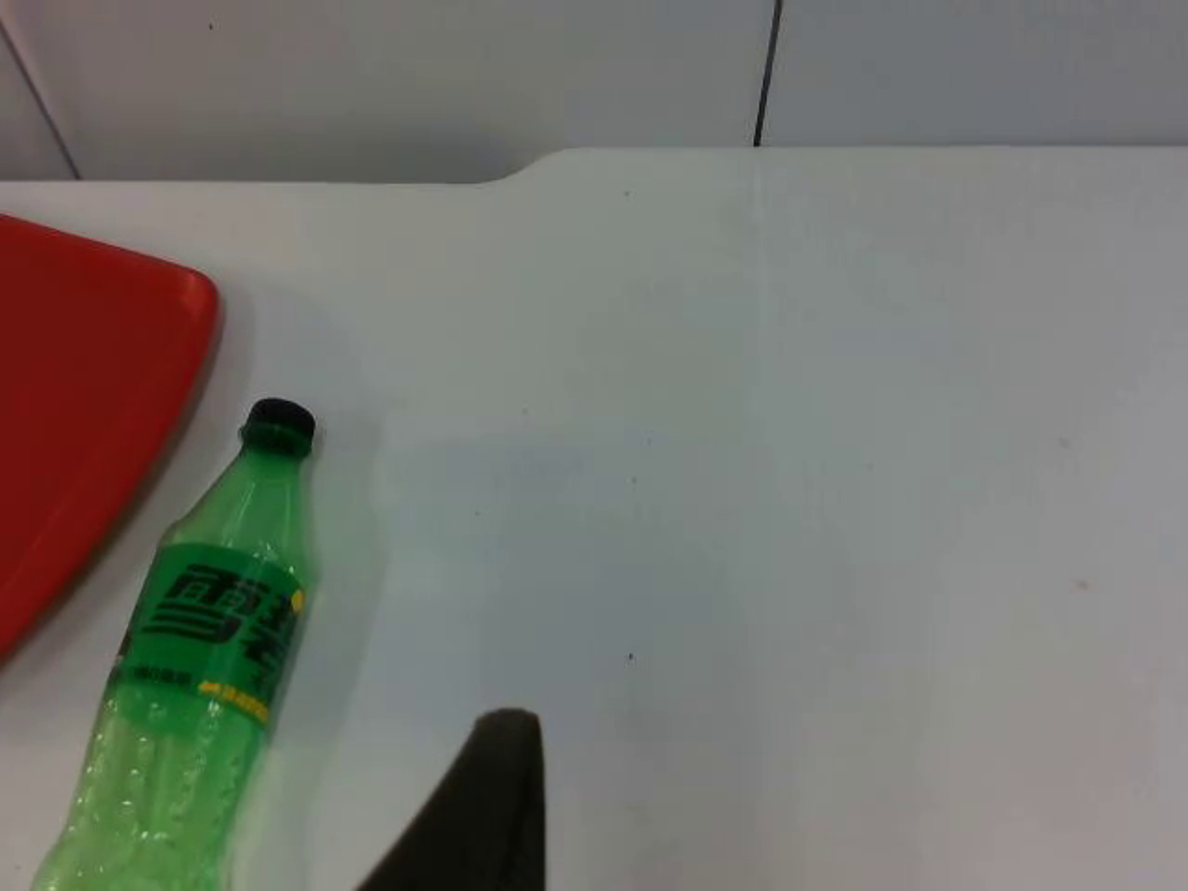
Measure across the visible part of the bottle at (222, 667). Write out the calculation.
True span: about 6.4 cm
Edges: (125, 632), (283, 690)
Span in the image = sqrt((283 - 125)^2 + (690 - 632)^2) = 168 px
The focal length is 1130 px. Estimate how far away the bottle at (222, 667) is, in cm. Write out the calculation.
Depth = focal length * true span / span in the image = 1130 * 6.4 / 168 = 43.0 cm
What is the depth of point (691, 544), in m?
0.513
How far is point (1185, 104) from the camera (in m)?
0.622
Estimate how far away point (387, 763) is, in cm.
46.2
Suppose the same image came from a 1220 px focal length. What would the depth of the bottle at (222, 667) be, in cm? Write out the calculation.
Depth = focal length * true span / span in the image = 1220 * 6.4 / 168 = 46.5 cm
